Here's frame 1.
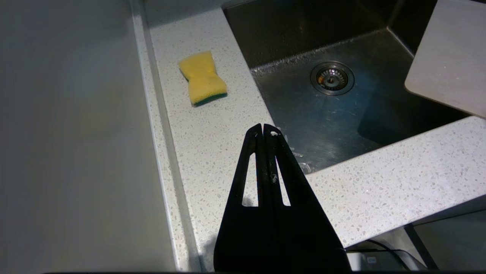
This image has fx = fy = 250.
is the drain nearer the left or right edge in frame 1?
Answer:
right
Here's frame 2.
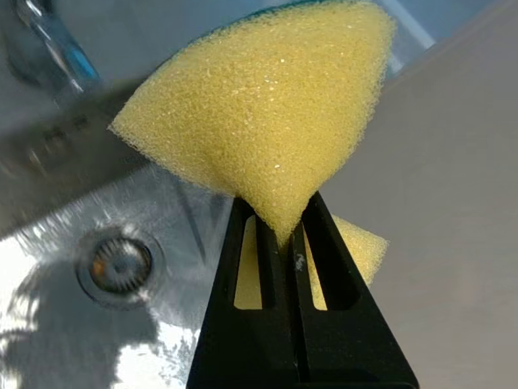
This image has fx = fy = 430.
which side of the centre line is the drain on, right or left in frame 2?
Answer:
left
